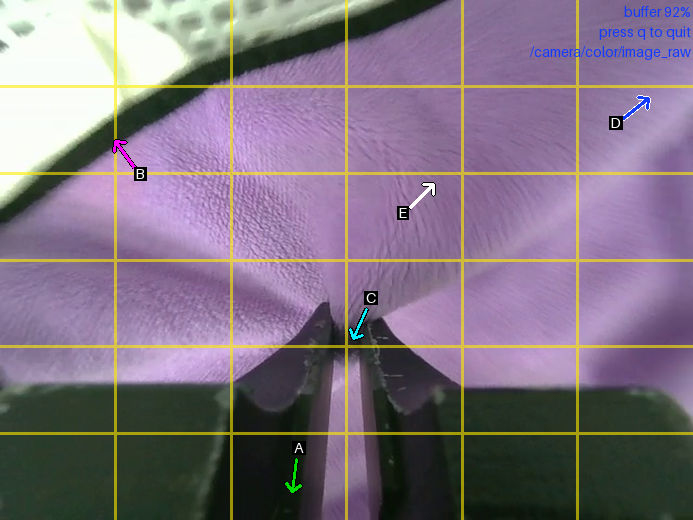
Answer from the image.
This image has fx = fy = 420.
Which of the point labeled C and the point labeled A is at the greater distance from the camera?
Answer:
point labeled C
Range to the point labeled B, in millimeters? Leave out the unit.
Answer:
131
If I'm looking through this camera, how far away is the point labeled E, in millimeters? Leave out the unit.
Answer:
135
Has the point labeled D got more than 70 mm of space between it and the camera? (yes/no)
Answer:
yes
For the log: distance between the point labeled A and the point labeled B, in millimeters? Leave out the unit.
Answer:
119
